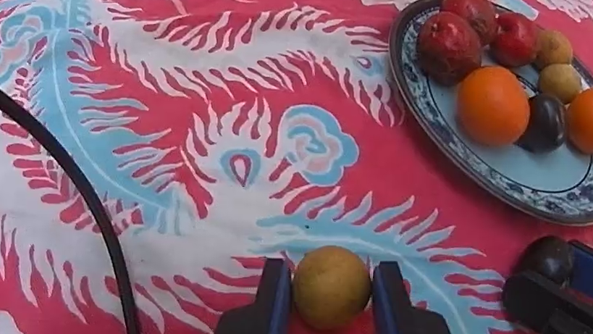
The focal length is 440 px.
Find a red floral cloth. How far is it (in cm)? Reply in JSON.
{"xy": [210, 77], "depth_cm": 17.5}
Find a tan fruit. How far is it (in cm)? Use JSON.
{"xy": [331, 280], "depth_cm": 11.7}
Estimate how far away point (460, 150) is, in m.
0.180
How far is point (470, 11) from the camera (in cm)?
20.3
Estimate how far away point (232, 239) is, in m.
0.139
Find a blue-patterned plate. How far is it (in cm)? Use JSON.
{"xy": [560, 185], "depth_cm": 18.9}
